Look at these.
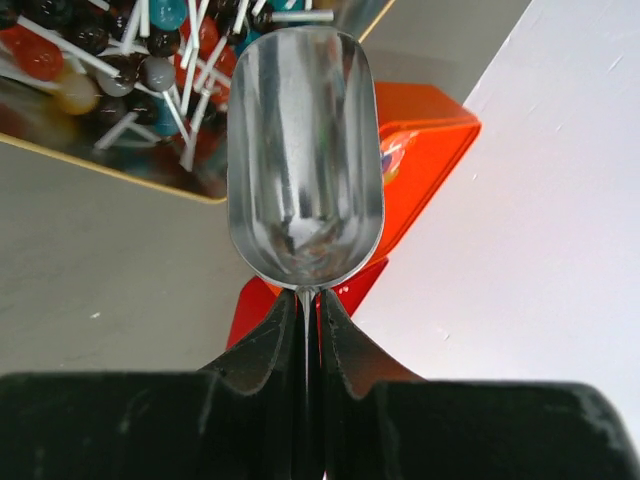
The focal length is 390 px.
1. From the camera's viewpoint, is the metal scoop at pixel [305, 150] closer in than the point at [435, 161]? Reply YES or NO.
YES
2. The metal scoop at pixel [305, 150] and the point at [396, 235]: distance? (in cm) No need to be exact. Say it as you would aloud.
thirty-four centimetres
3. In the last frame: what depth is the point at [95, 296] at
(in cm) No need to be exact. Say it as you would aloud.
twenty-five centimetres
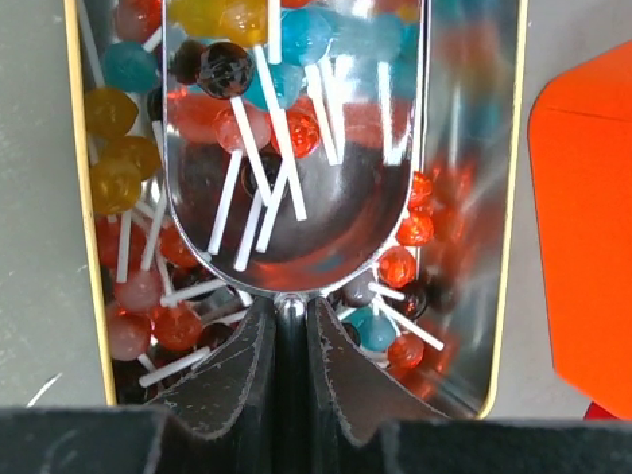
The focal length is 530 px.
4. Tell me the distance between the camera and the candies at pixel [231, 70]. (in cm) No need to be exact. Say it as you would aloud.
fourteen centimetres
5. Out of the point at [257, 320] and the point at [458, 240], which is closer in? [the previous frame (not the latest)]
the point at [257, 320]
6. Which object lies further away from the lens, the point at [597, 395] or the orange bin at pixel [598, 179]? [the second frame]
the point at [597, 395]
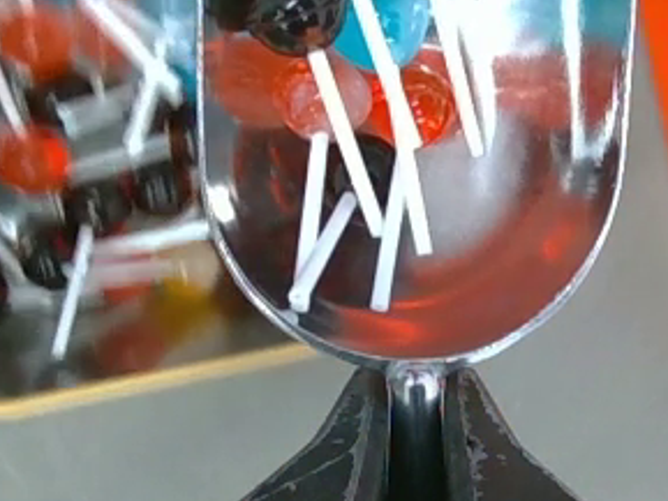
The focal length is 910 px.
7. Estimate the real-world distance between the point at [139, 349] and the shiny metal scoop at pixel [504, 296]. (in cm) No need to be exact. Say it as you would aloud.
ten centimetres
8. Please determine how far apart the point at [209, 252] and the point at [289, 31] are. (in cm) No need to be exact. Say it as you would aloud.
nine centimetres
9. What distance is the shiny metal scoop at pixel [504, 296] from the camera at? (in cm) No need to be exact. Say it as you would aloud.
thirteen centimetres
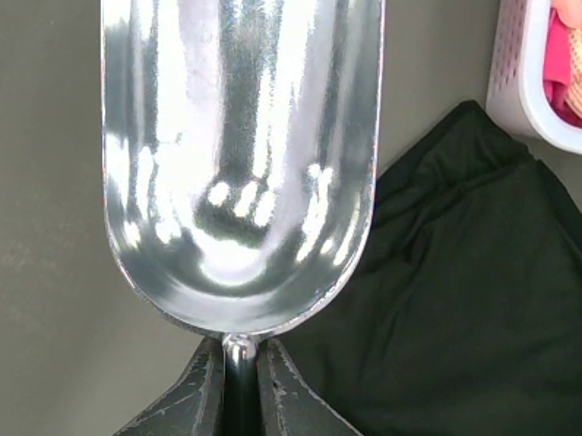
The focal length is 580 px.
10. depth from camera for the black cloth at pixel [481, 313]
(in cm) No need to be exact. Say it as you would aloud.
thirty-eight centimetres
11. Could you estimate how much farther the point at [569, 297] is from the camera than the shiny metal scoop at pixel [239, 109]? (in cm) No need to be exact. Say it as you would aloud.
twenty-six centimetres
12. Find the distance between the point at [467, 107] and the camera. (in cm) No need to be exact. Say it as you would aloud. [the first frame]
forty-five centimetres
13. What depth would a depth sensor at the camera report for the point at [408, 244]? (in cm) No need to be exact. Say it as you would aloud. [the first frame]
fifty-six centimetres
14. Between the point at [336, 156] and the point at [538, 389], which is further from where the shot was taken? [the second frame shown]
the point at [538, 389]
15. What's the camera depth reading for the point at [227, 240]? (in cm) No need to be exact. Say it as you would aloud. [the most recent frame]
thirteen centimetres
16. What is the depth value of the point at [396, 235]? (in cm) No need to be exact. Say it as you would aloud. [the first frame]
forty-six centimetres
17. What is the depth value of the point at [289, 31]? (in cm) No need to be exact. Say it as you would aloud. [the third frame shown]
thirteen centimetres
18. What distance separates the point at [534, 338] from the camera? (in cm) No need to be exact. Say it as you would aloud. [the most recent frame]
thirty-nine centimetres
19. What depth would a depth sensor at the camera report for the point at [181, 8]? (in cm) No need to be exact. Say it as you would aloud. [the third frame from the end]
fourteen centimetres
